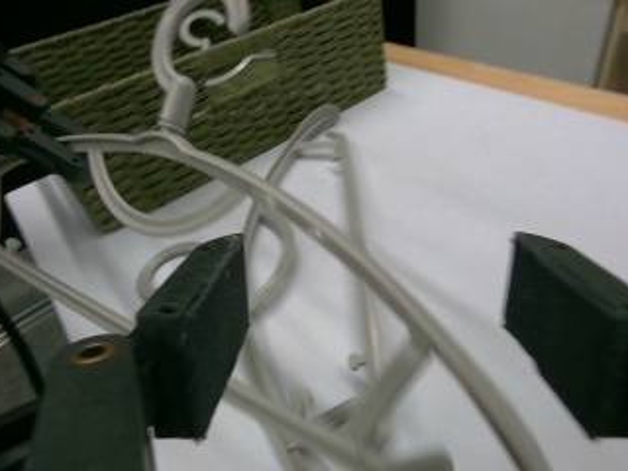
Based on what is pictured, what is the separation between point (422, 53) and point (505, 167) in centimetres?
33.3

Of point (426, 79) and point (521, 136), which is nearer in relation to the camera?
point (521, 136)

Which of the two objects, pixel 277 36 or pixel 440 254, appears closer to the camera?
pixel 440 254

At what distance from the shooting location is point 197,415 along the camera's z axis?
0.244 feet

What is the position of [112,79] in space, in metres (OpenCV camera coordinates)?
(-0.268, -0.209, 0.585)

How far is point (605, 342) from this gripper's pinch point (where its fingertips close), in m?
0.057

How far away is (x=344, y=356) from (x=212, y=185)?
0.250 meters

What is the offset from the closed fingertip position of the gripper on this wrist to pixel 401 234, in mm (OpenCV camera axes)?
(55, -7, 229)

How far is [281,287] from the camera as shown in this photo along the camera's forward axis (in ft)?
1.059

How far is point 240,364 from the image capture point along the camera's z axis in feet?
0.921

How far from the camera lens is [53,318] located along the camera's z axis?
1.193 meters

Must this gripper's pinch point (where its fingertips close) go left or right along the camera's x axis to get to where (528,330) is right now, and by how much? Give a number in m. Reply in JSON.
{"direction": "right", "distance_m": 0.030}

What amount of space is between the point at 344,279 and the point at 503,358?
0.397ft

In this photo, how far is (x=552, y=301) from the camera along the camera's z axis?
3.08 inches

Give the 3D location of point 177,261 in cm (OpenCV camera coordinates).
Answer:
(-11.4, 2.2, 36.8)

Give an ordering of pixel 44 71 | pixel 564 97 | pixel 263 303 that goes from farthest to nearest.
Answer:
1. pixel 44 71
2. pixel 564 97
3. pixel 263 303

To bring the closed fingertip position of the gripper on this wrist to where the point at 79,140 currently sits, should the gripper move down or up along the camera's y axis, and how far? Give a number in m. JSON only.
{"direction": "up", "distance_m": 0.064}

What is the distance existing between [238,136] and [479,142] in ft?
0.806

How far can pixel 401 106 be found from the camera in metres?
0.497

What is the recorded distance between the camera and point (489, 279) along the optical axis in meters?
0.291

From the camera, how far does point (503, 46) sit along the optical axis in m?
1.491

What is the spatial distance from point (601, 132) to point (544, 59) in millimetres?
1249

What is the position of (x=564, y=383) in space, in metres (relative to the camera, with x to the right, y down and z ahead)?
(0.047, 0.028, 0.076)

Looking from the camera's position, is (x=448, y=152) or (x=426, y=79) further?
(x=426, y=79)

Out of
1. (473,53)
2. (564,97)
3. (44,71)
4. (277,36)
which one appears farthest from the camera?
(473,53)

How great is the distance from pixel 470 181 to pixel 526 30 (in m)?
1.350

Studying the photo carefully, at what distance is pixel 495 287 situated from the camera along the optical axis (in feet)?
0.932
